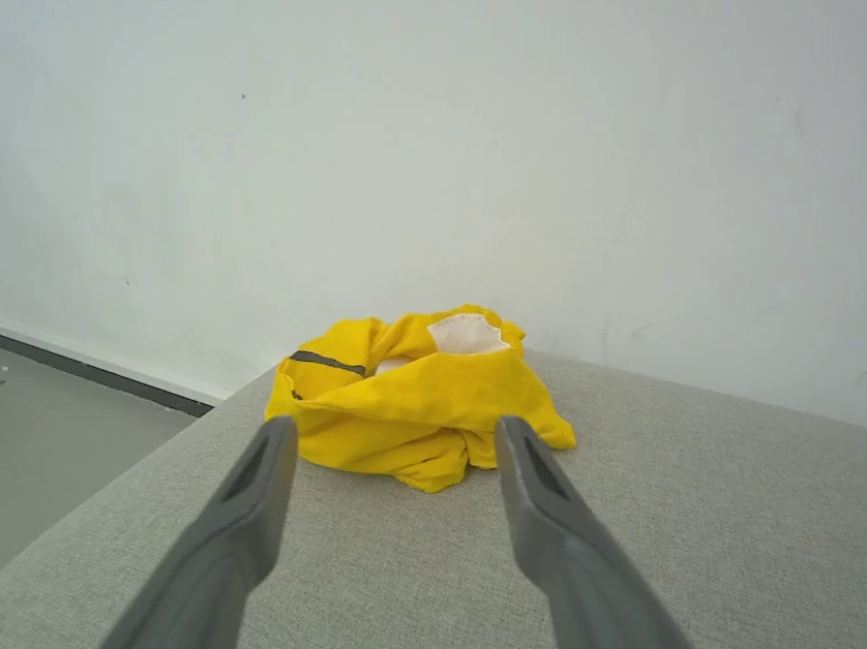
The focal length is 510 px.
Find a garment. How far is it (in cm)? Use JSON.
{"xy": [417, 403], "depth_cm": 27.9}
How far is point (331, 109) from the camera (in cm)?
63.2
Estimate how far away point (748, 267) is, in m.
0.524
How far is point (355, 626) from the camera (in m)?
0.238
